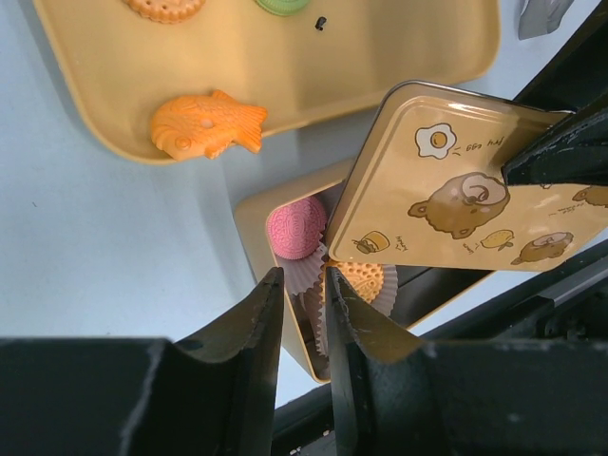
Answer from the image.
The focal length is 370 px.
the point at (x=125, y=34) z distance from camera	18.4 centimeters
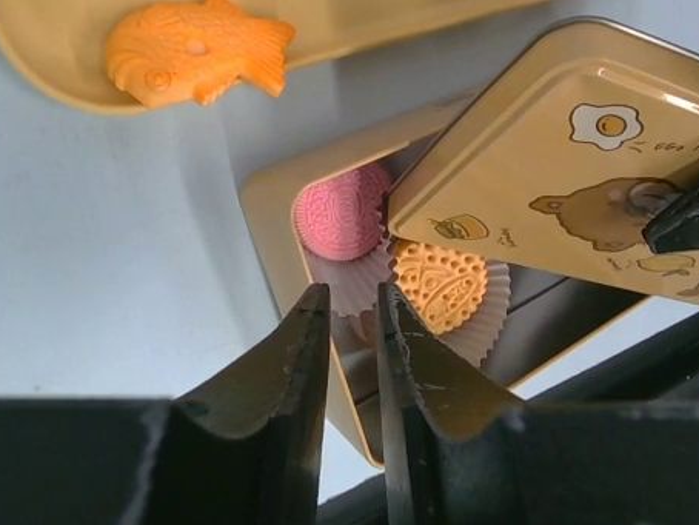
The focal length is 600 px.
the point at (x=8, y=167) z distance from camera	19.1 centimeters
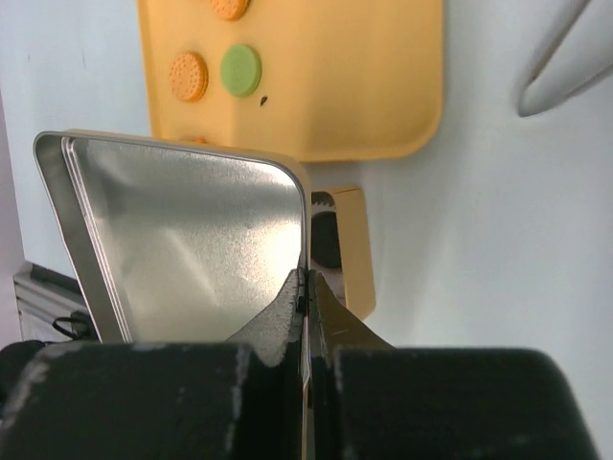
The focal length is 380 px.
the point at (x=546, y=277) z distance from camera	24.9 centimeters
